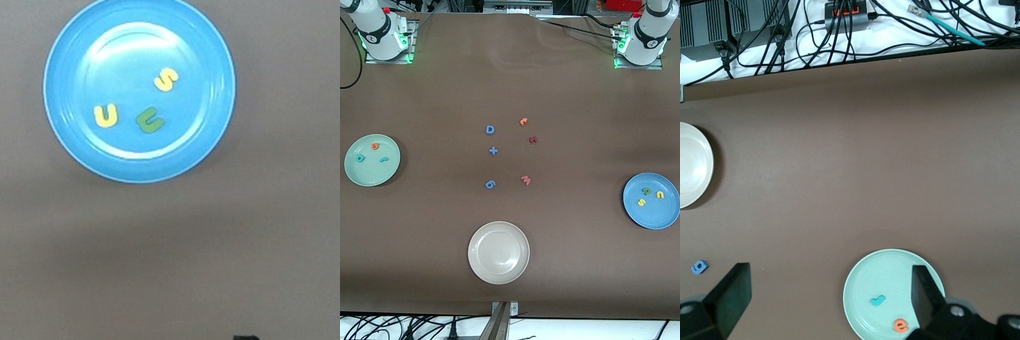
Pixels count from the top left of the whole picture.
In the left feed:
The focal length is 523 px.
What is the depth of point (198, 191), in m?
0.578
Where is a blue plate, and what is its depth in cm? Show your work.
Position in the image: (81, 77)
Opposite edges: (43, 87), (235, 87)
Size in the image = 235 − 43 = 192 px
Physical size ≈ 19.8 cm
Distance = focal length × physical size / size in the image = 523 × 19.8 / 192 = 53.9 cm
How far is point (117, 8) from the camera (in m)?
0.534
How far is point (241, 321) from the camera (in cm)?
60.1
